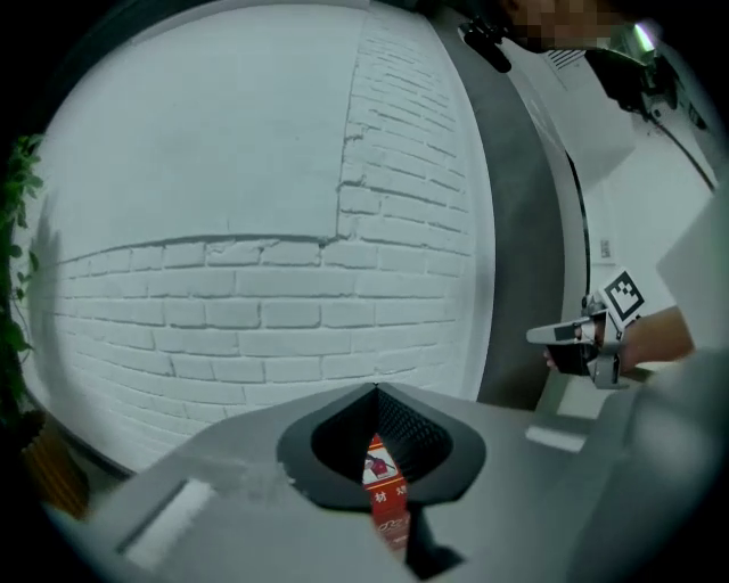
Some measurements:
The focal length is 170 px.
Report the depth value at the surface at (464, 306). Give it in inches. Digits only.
17.8
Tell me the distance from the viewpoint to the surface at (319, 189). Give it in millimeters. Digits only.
318
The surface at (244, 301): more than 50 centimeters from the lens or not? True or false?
False.
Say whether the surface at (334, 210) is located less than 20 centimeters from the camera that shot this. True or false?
False.
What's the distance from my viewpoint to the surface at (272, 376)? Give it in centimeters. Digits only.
32.4
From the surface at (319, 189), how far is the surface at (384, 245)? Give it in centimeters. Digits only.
18.3
